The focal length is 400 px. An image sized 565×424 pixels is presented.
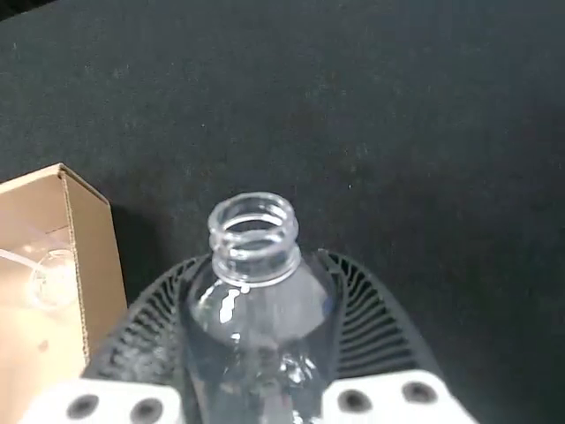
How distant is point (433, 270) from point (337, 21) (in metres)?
0.192

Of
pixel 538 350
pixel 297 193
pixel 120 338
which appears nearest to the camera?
pixel 120 338

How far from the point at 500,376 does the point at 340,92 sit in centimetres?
19.1

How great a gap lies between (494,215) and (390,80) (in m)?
0.110

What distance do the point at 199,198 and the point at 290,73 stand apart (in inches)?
4.34

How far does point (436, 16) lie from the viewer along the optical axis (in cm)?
28.3

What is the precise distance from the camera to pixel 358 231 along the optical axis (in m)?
0.236

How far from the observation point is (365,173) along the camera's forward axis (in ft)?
0.819

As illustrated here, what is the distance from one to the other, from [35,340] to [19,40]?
26.2cm

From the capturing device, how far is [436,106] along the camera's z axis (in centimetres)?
25.6

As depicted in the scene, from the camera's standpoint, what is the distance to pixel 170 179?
27.2 cm

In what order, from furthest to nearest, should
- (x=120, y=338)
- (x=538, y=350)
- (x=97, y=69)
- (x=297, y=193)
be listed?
(x=97, y=69) > (x=297, y=193) > (x=538, y=350) > (x=120, y=338)

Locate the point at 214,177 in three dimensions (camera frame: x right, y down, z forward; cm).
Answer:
(-4.3, -2.1, 26.9)

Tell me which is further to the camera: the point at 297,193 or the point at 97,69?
the point at 97,69

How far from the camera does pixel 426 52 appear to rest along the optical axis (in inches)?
10.70

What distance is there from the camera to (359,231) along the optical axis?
235 millimetres

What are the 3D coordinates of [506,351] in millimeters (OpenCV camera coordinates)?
(114, 71, 201)

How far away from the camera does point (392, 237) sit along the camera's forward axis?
0.231 m

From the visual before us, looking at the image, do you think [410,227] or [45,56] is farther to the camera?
[45,56]

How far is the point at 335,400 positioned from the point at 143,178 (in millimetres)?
230

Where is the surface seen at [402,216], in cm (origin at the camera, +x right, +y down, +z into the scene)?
(7.3, 0.4, 23.5)

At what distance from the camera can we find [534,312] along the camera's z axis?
20.6 centimetres
